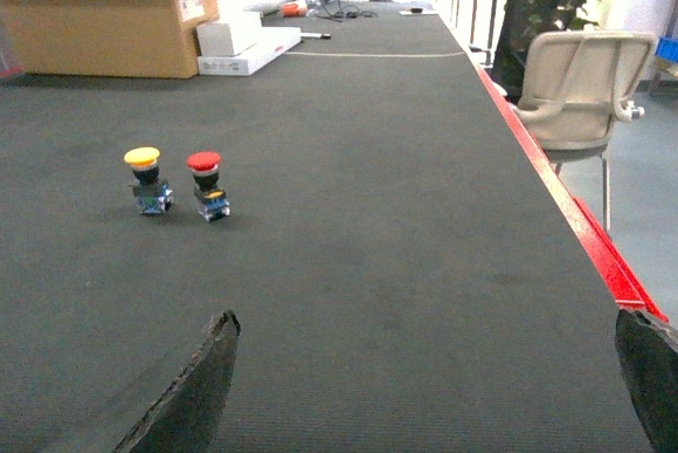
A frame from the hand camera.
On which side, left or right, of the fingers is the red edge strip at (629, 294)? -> right
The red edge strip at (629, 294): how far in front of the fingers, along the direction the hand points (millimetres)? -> 299 mm
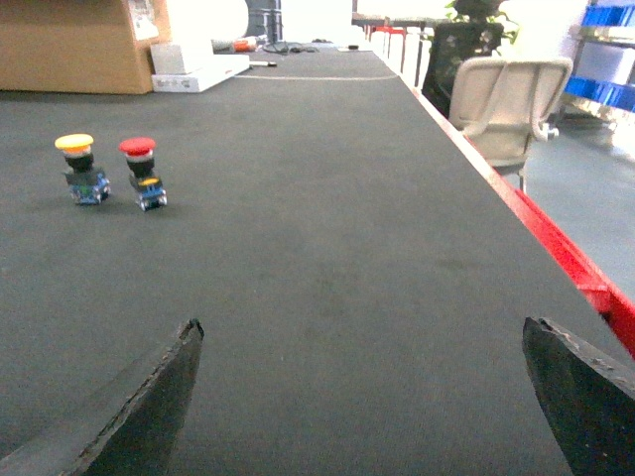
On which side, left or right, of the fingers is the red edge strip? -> right
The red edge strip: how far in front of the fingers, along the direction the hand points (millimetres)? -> 227 mm
